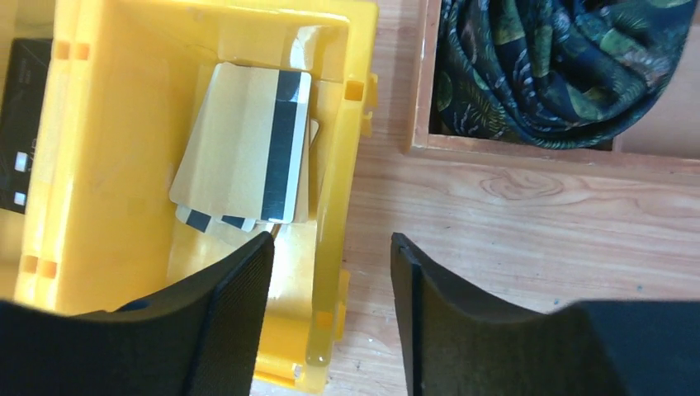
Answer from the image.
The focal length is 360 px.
Input: State whether the brown wooden divided tray at (642, 160) appears left or right of the gripper. Tell me briefly.
Output: Easy: right.
Input: remaining gripper advance to the brown wooden divided tray at (642, 160)? Tell me briefly.
Output: The brown wooden divided tray at (642, 160): 3.1 centimetres.
